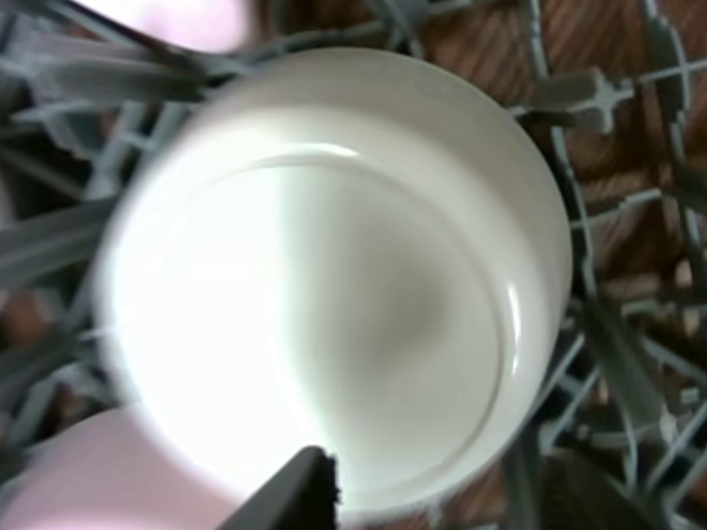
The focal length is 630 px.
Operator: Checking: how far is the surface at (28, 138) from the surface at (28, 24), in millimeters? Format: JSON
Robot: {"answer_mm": 37}
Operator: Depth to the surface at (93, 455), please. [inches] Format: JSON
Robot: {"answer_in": 7.3}
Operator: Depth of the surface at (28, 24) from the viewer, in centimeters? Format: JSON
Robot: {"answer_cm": 21.2}
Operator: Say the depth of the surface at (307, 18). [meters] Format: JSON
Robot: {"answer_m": 0.207}
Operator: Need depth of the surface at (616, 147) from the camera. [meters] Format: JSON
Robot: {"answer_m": 0.203}
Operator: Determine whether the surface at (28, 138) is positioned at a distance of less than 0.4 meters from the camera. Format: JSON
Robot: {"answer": true}
